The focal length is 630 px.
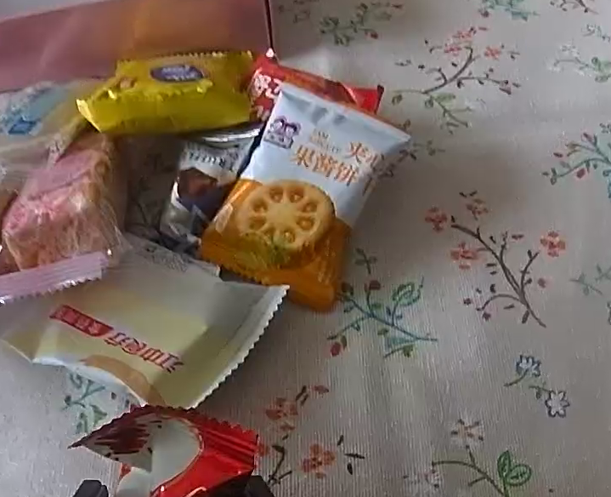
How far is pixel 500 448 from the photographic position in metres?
0.175

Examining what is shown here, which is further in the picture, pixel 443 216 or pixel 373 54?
pixel 373 54

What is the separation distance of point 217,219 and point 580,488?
146 millimetres

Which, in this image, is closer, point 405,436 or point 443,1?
point 405,436

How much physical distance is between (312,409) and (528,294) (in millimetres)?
85

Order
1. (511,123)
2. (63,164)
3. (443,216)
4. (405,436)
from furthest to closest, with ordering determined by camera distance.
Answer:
(511,123) > (443,216) > (63,164) > (405,436)

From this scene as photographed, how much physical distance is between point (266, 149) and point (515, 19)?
184 mm

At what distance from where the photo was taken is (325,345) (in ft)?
0.659

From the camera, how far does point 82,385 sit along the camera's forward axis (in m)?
0.195

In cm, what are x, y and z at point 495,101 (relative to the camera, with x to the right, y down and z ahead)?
(8.6, -6.6, 27.0)

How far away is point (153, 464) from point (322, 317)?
0.096 m

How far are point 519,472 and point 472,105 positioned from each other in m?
0.160

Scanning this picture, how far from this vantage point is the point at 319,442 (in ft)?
0.591

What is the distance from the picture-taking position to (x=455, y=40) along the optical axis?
304mm

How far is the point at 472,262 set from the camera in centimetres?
21.9

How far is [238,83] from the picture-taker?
0.252m

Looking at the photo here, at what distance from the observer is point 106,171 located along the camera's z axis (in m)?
0.212

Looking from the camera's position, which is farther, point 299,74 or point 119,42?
point 119,42

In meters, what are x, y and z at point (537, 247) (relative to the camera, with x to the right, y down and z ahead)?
(0.085, -0.003, 0.222)

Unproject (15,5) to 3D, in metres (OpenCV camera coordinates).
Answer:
(-0.181, -0.168, 0.369)

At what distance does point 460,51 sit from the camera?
11.71 inches

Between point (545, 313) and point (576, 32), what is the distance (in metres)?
0.184

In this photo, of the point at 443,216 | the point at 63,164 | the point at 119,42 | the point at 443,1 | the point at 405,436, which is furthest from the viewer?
the point at 443,1
